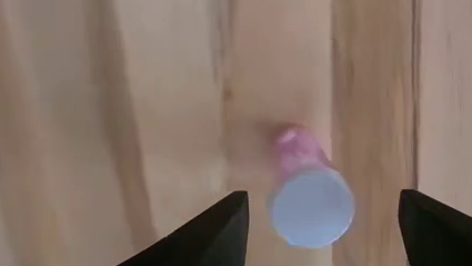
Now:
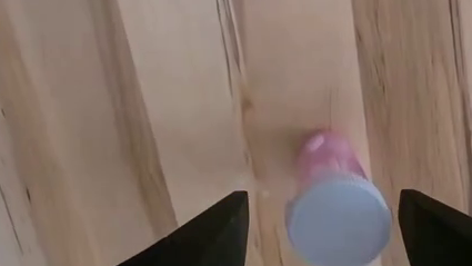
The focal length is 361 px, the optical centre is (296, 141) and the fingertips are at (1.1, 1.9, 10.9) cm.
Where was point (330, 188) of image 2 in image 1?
[310, 178]
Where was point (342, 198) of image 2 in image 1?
[318, 187]
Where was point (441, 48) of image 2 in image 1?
[401, 65]
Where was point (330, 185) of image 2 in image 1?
[310, 175]
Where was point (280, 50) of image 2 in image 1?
[263, 49]
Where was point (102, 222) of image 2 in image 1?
[76, 206]
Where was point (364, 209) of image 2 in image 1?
[335, 199]
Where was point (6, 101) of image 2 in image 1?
out of view
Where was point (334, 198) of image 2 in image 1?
[312, 187]
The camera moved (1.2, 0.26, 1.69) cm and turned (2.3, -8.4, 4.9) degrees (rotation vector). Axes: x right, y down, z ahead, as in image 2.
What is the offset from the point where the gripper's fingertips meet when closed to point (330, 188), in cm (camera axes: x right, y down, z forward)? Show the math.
Same point in image 1: (310, 178)
Lens distortion: small
Corrected for the turn = (310, 178) rotated by (-2.3, 8.4, -4.9) degrees = (368, 190)
Shift in x = 368 - 330 = 38 px
Pixels from centre = 368 - 296 = 72 px
Depth = (focal length * move right - pixels from centre * move ahead) / shift = (361 * 1.2 - 72 * 1.69) / 38 = (433.2 - 121.68) / 38 = 311.52 / 38 = 8.2 cm
Right of the camera = (x - centre x) * depth / focal length = (330 - 296) * 8.2 / 361 = 0.8 cm
Down from the camera = (y - centre y) * depth / focal length = (188 - 141) * 8.2 / 361 = 1.1 cm
Offset = (right, down, depth) - fingertips = (0.8, 1.1, 8.2) - (1.1, 1.9, 10.9) = (-0.3, -0.8, -2.7) cm
Would closing now pinch that exact spot? maybe
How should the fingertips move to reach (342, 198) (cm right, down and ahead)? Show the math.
Same point in image 1: (318, 187)
Lens distortion: small
Corrected for the turn = (318, 187) rotated by (-2.3, 8.4, -4.9) degrees = (377, 199)
Shift in x = 377 - 342 = 35 px
Pixels from centre = 377 - 296 = 81 px
Depth = (focal length * move right - pixels from centre * move ahead) / shift = (361 * 1.2 - 81 * 1.69) / 35 = (433.2 - 136.89) / 35 = 296.31 / 35 = 8.5 cm
Right of the camera = (x - centre x) * depth / focal length = (342 - 296) * 8.5 / 361 = 1.1 cm
Down from the camera = (y - centre y) * depth / focal length = (198 - 141) * 8.5 / 361 = 1.3 cm
Offset = (right, down, depth) - fingertips = (1.1, 1.3, 8.5) - (1.1, 1.9, 10.9) = (0.0, -0.6, -2.4) cm
Would closing now pinch that exact spot? maybe
